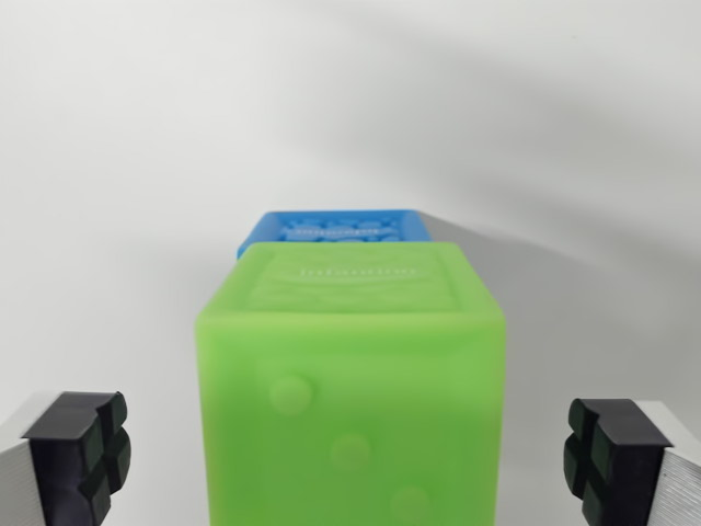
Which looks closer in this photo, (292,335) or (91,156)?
(292,335)

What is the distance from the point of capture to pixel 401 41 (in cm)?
17.6

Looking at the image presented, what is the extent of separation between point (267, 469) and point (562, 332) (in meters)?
0.140

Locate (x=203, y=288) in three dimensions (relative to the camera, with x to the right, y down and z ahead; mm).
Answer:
(-56, 9, 200)

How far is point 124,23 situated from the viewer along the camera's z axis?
0.175 meters

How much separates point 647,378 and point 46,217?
0.225 meters

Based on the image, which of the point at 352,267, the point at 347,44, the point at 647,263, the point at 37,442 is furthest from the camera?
the point at 647,263

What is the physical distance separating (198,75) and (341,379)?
0.416 ft

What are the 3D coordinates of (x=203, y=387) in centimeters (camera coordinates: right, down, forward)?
(-2.7, 2.1, 9.5)

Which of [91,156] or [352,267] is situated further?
[91,156]

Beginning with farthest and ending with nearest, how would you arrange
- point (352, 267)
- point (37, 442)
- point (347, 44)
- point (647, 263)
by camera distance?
point (647, 263) > point (347, 44) > point (352, 267) > point (37, 442)

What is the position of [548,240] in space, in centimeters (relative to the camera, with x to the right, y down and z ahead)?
(6.6, -0.9, 19.5)

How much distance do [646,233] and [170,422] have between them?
188mm

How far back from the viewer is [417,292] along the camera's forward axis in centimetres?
10.5

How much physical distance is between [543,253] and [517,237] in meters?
0.011

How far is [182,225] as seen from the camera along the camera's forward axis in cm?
19.4

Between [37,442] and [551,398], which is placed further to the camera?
[551,398]

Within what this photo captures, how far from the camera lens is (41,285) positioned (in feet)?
0.657

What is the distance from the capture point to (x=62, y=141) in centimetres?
18.6

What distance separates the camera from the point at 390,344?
0.094 metres

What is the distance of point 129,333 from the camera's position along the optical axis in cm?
20.5

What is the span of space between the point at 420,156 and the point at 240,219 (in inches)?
2.58

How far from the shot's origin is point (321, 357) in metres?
0.094
